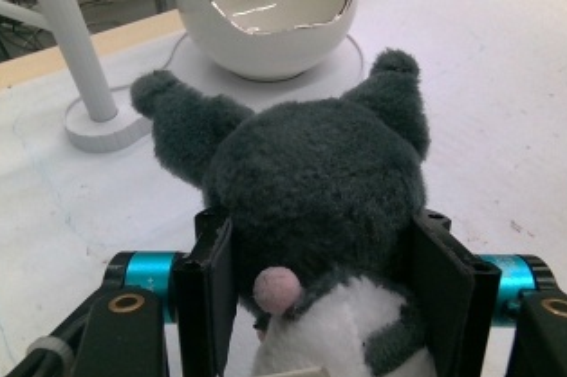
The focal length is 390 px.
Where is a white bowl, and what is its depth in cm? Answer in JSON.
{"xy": [268, 38], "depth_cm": 26.0}
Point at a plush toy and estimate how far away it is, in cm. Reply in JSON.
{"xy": [284, 184], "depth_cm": 7.9}
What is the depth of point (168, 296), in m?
0.078
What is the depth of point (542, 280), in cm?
7.7
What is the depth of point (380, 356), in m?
0.073
